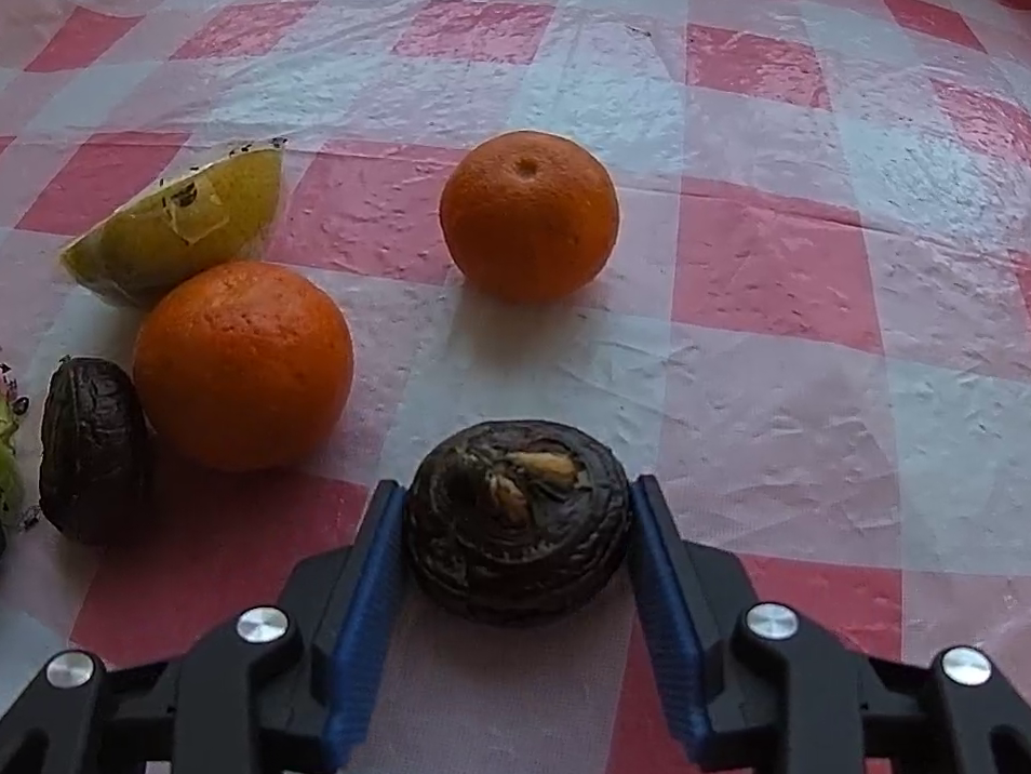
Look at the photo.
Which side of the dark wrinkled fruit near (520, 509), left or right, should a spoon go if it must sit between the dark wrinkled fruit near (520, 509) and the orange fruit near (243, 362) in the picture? left
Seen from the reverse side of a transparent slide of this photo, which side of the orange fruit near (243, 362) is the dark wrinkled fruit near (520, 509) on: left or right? left
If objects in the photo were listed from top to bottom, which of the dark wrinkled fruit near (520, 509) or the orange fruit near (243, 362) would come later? the dark wrinkled fruit
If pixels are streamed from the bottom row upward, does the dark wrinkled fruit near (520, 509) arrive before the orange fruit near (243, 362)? yes
